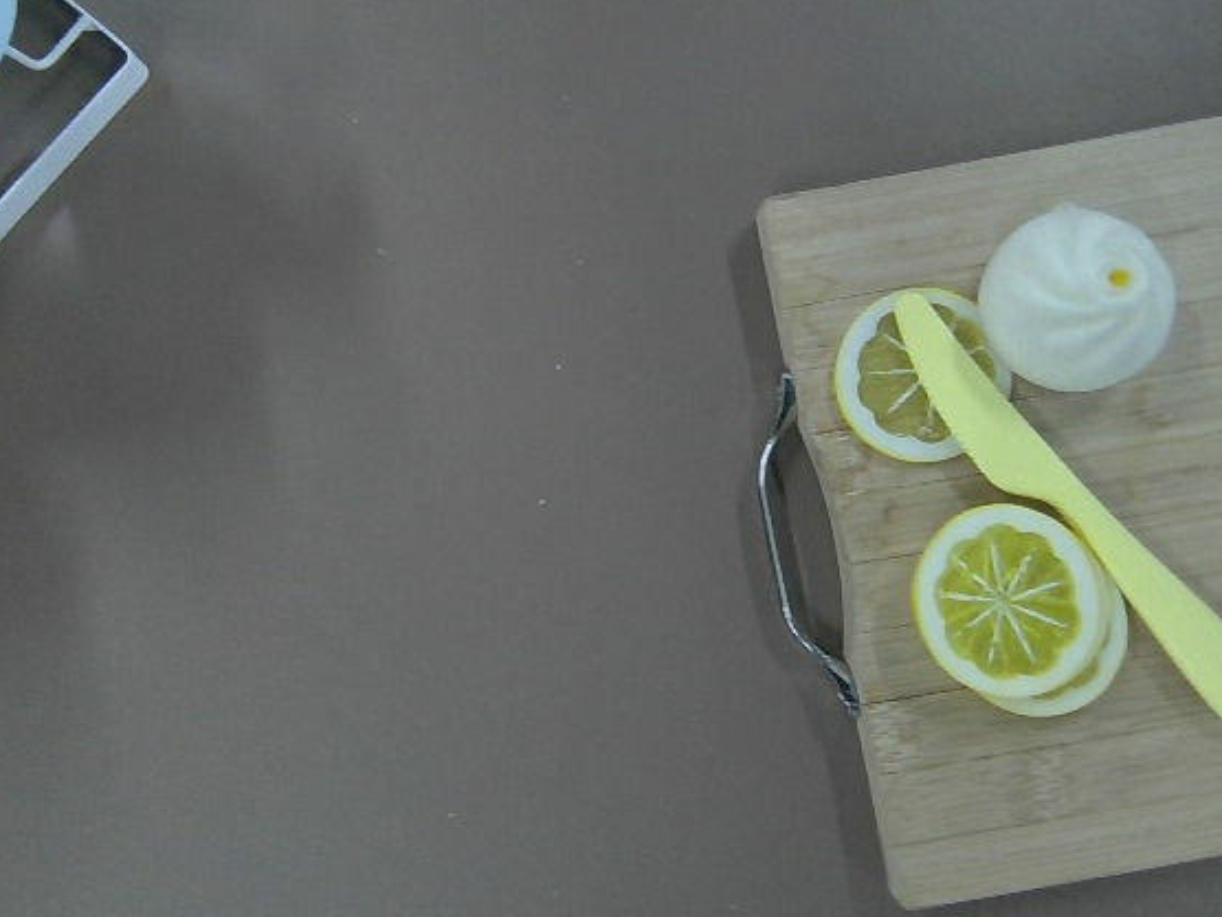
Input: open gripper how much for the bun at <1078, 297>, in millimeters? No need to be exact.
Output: 58
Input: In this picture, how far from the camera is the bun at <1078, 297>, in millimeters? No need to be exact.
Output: 311
